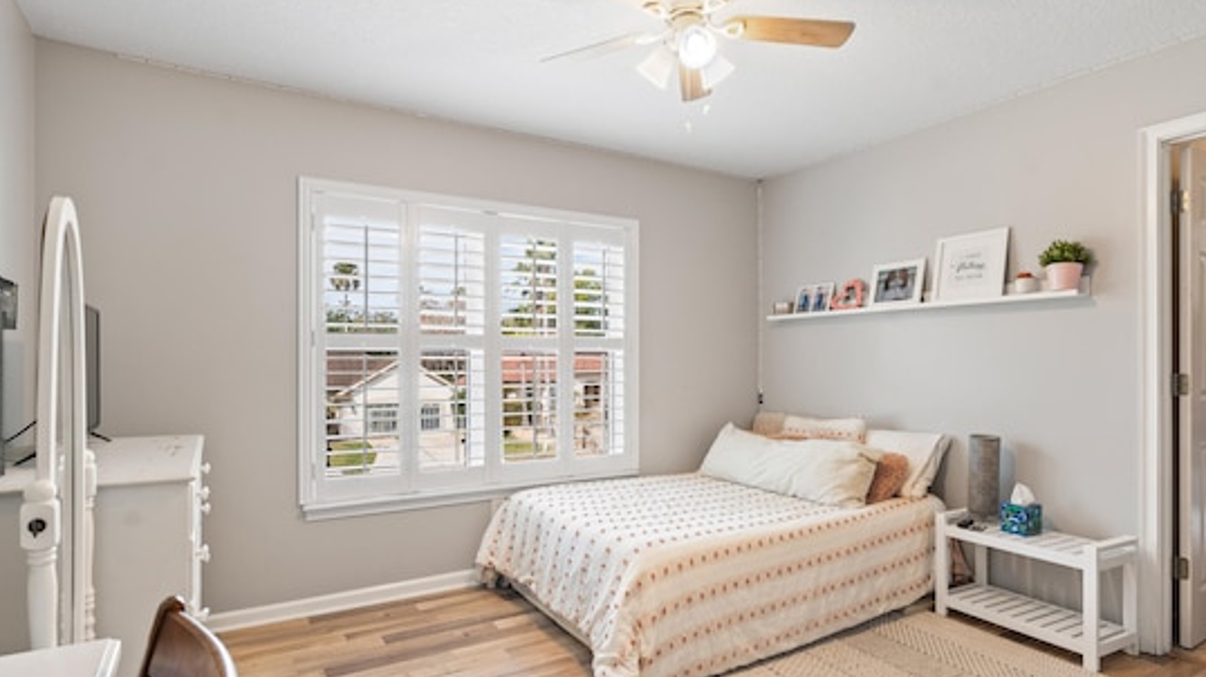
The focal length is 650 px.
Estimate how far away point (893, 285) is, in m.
3.650
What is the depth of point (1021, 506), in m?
2.906
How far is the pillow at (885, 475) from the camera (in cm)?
330.6
